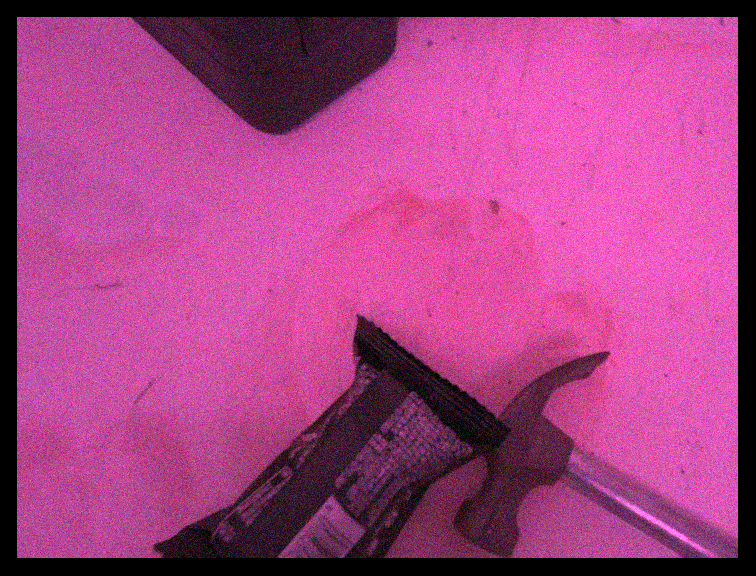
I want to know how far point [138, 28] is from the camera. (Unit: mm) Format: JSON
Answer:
{"estimate_mm": 228}
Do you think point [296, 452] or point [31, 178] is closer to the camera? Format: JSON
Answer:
{"estimate": "point [296, 452]"}
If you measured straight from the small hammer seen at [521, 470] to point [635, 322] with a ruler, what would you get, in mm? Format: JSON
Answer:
{"estimate_mm": 72}
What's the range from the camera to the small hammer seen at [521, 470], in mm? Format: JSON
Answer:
{"estimate_mm": 128}
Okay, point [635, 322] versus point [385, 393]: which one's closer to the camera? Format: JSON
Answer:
{"estimate": "point [385, 393]"}
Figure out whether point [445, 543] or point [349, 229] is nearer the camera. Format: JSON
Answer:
{"estimate": "point [445, 543]"}
